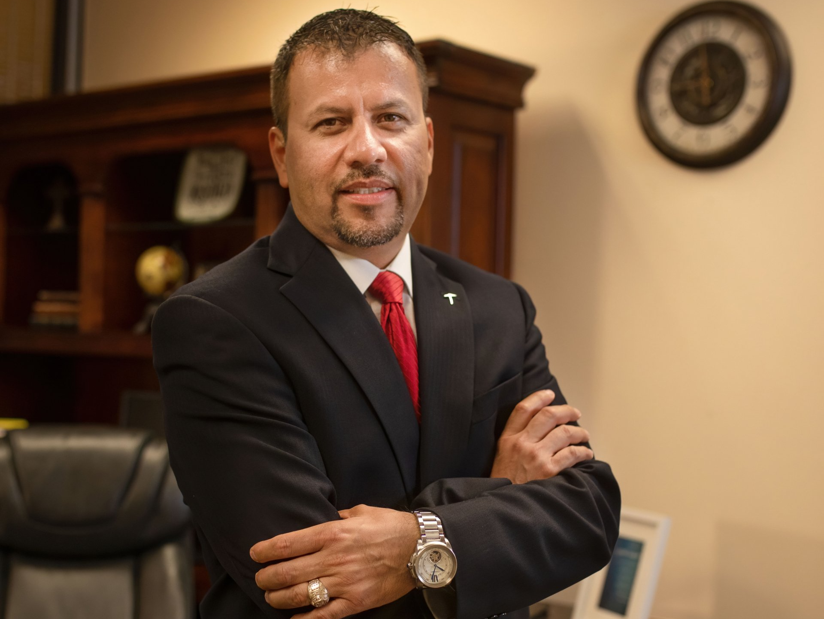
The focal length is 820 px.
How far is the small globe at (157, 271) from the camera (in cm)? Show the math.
Endpoints: (135, 271), (186, 271)
Physical span ≈ 20.8 cm
Span in pixels = 186 - 135 = 51 px
Distance = focal length * physical span / span in pixels = 820 * 20.8 / 51 = 334.4 cm
